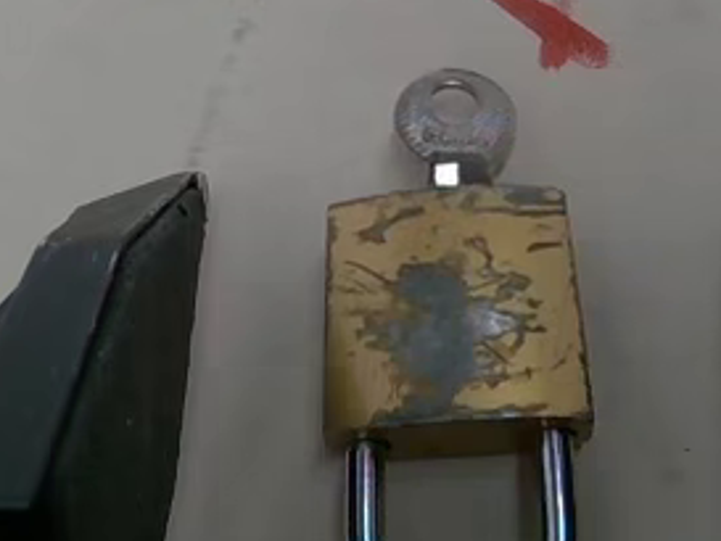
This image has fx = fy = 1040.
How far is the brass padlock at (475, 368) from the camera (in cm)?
8.8
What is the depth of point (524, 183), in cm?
10.2
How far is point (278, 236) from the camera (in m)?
0.100
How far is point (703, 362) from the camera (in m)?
0.091
